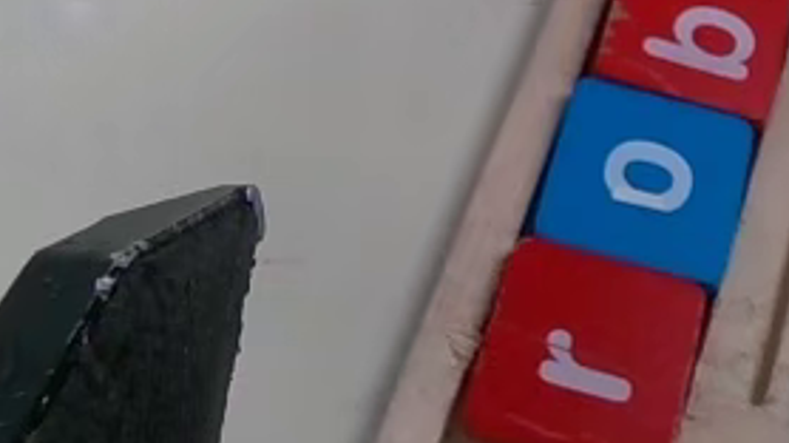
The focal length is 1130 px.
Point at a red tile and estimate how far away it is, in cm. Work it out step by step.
Position in the image: (583, 370)
Opposite edges: (485, 333), (684, 390)
Span in pixels = sqrt((684 - 485)**2 + (390 - 333)**2) = 207 px
Physical span ~ 2.9 cm
Distance = focal length * physical span / span in pixels = 1130 * 2.9 / 207 = 15.8 cm
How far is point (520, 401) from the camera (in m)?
0.155
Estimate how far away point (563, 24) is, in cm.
18.8
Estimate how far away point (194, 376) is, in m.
0.086
